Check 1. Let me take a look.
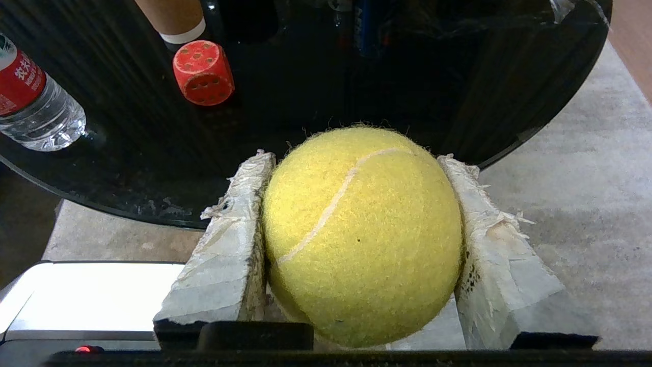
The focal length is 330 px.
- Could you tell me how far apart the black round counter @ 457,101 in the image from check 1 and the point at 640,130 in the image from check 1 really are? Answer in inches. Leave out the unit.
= 32.3
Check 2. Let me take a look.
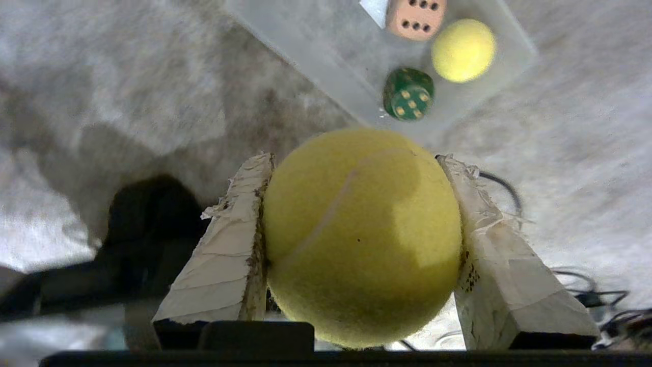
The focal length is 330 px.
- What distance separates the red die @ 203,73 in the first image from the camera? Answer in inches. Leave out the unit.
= 12.5
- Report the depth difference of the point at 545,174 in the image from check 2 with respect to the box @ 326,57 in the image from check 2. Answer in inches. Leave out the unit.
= 5.6
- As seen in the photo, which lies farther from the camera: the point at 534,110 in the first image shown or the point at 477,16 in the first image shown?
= point at 477,16 in the first image shown
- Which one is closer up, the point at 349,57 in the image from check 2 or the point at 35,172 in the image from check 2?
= point at 349,57 in the image from check 2
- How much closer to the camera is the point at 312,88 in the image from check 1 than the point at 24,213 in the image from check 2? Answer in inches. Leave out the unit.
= 8.5
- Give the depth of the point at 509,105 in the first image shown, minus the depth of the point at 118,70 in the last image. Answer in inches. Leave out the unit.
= -2.7
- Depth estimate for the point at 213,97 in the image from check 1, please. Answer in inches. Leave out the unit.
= 13.8
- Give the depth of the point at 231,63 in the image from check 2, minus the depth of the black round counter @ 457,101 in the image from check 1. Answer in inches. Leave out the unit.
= 2.5
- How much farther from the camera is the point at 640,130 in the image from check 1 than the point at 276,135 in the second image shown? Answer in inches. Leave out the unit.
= 13.5
